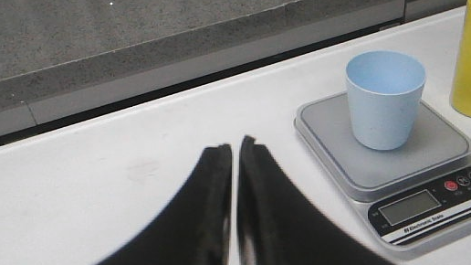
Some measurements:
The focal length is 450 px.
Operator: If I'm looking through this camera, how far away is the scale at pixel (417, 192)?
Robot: 43.5cm
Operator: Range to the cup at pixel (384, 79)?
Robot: 47.2cm
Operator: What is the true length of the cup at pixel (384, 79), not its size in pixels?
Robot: 10.2cm
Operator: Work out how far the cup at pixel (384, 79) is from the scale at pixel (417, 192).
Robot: 11.5cm
